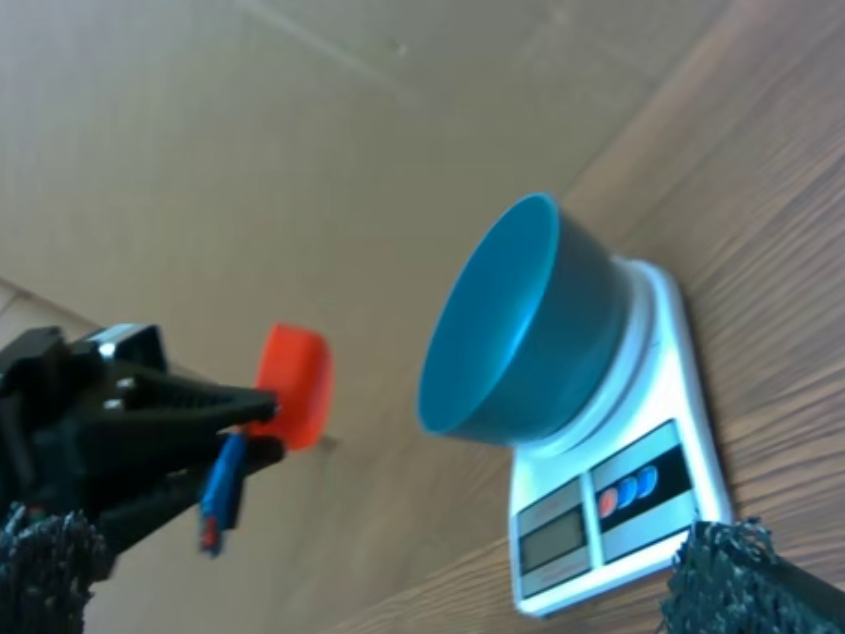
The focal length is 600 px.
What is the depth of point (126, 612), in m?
0.905
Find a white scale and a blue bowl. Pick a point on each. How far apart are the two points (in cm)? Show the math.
White scale: pixel (614, 481), depth ≈ 32.2 cm
Blue bowl: pixel (533, 317), depth ≈ 30.8 cm
Difference across the image ≈ 10.0 cm
Depth difference = 32.2 − 30.8 = 1.4 cm
Distance = √(difference across the image² + depth difference²) = √(10.0² + 1.4²) = 10.1 cm
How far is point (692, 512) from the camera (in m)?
0.270
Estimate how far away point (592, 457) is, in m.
0.345
